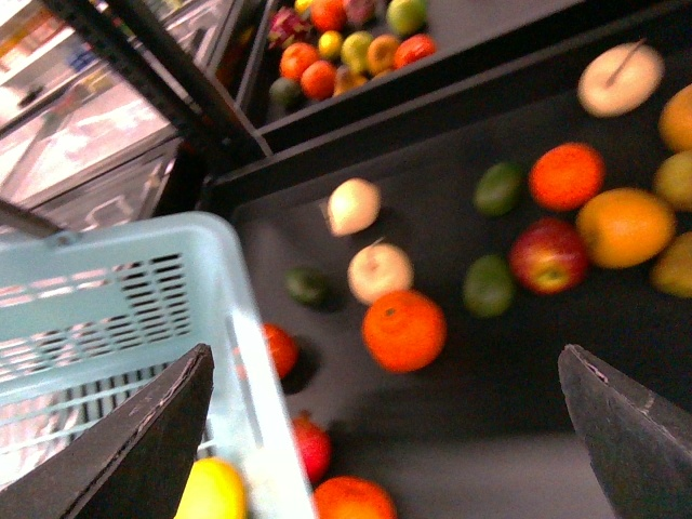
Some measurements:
> Is the pale blue basket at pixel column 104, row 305 rightward of where the gripper currently is? Answer yes or no.
no
> How far away from the viewer does the pale blue basket sit? Use a full sentence.
The pale blue basket is at a depth of 369 mm.
